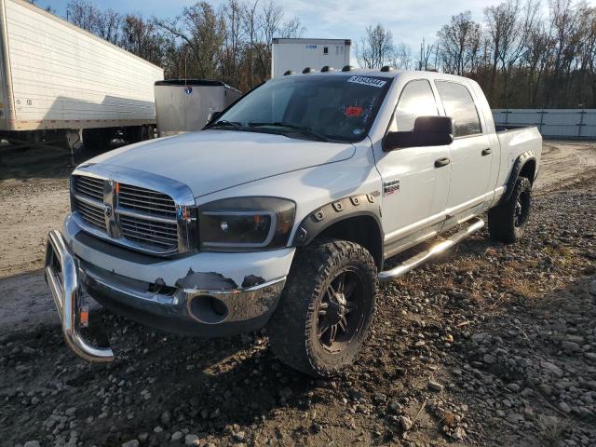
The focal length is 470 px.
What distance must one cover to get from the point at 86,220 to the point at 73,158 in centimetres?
1034

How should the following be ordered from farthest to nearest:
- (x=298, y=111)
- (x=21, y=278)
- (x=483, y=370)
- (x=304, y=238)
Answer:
(x=21, y=278), (x=298, y=111), (x=483, y=370), (x=304, y=238)

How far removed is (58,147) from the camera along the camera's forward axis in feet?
41.2

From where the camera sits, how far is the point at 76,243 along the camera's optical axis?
9.62 ft

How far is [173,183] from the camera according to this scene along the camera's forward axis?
2.44 m

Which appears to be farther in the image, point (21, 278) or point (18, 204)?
point (18, 204)

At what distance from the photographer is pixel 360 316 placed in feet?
10.4

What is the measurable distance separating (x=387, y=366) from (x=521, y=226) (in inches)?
156

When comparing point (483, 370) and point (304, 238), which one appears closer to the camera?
point (304, 238)

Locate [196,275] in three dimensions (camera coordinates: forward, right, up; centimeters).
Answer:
(233, -51, -26)

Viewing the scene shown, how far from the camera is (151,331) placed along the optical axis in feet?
11.7

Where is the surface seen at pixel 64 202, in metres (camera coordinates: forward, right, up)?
(8.14, -4.06, 0.36)

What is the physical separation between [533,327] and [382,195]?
5.73 feet

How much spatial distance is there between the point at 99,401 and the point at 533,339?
10.1 feet

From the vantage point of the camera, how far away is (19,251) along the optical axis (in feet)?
17.9

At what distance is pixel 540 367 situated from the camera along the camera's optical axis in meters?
3.16

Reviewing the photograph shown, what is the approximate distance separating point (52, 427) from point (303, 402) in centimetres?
138

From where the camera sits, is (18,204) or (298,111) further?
(18,204)

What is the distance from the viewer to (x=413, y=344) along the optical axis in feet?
11.5

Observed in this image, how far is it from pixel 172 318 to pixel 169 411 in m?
0.65

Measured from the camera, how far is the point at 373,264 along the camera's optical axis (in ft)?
10.1

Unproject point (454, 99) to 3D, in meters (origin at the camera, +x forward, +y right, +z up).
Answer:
(4.58, 1.54, 1.22)

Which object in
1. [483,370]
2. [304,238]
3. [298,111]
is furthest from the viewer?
[298,111]
